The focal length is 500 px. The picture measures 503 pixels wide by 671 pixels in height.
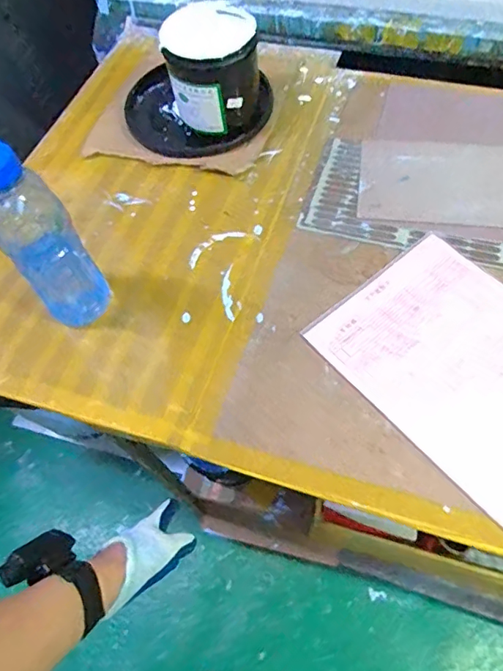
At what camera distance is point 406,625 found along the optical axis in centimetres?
112.6

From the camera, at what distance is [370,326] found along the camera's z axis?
54.8 centimetres

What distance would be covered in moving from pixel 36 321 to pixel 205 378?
21.8cm

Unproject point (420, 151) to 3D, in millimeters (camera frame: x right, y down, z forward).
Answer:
(231, -251, 683)

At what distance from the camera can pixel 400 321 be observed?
1.797 ft

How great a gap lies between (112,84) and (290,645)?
47.19 inches

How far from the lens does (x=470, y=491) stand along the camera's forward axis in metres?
0.460

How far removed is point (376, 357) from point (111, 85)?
2.082 feet

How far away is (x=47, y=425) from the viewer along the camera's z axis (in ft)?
4.425

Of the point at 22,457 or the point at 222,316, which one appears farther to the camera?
the point at 22,457

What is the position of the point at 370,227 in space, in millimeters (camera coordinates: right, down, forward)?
(149, -134, 623)

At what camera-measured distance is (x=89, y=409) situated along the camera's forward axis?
0.518 meters

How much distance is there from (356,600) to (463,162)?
97.5 cm

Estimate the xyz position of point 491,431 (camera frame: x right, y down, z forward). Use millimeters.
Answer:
(236, 94, 483)

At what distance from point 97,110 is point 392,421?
64.8cm

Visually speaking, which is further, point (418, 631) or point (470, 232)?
point (418, 631)

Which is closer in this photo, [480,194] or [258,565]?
[480,194]

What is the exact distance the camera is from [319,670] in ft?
3.604

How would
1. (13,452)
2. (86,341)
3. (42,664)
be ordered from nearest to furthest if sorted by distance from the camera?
(42,664) < (86,341) < (13,452)

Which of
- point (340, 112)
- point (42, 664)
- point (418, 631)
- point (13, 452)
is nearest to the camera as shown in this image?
point (42, 664)

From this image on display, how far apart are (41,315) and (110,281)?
0.089 meters

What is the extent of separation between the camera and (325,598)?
3.793 ft

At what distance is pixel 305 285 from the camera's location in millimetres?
581
